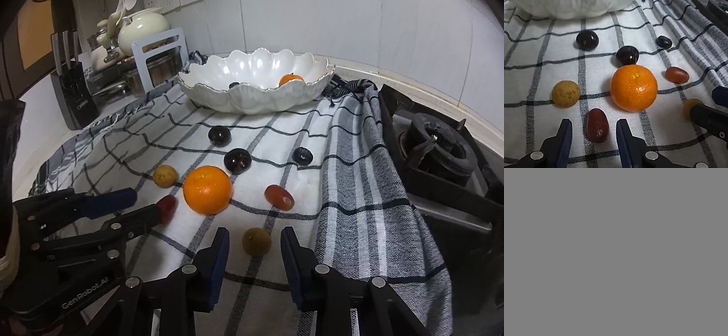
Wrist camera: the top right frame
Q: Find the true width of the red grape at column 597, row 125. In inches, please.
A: 0.8
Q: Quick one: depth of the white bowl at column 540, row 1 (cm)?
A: 20.5
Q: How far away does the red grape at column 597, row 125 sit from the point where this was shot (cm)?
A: 13.7
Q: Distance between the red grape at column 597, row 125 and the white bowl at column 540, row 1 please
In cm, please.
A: 17.5
